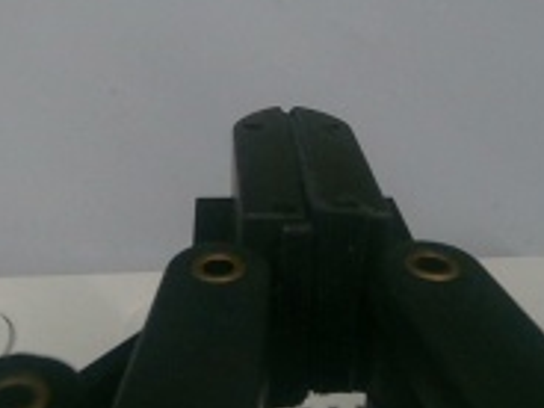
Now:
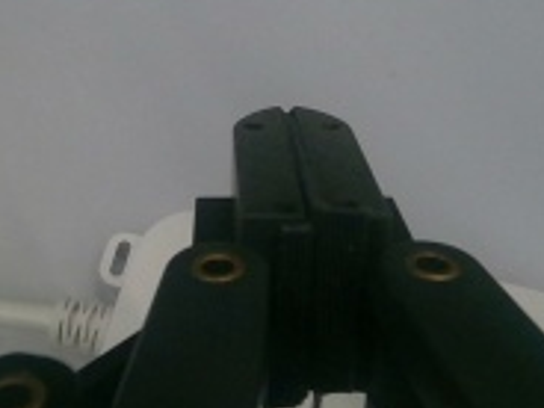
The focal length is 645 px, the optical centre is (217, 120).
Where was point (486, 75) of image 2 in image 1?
[208, 64]
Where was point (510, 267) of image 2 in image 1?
hidden
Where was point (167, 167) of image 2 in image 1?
out of view
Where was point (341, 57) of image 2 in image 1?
[62, 84]
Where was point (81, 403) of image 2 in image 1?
on the gripper
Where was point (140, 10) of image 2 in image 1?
out of view
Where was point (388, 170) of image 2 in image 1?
[115, 182]
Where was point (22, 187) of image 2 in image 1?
out of view
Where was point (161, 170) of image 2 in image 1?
out of view
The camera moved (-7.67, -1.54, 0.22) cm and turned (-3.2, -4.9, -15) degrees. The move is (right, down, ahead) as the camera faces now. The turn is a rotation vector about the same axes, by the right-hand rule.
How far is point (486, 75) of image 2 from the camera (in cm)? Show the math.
Same point in image 1: (208, 64)
Lens distortion: small
Corrected for the turn = (208, 64) rotated by (3.2, 4.9, 15) degrees = (282, 34)
Shift in x = 282 − 486 = -204 px
Pixels from centre = 282 − 217 = 65 px
Depth = (focal length × move right − pixels from centre × move ahead) / shift = (645 × (-7.67) − 65 × 0.22) / (-204) = (-4947.15 − 14.3) / (-204) = -4961.45 / (-204) = 24.3 cm
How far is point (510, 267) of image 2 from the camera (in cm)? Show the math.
Same point in image 1: hidden, so can't triangulate
Depth ≈ 20.3 cm
